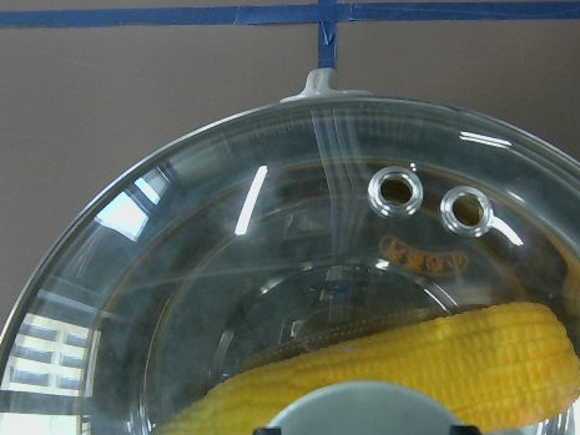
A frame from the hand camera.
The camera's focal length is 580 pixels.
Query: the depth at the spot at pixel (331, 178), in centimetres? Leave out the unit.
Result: 22.4
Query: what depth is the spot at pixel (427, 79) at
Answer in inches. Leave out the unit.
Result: 12.4
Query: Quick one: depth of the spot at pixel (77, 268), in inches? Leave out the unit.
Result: 7.8
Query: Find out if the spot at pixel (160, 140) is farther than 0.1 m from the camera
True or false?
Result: true
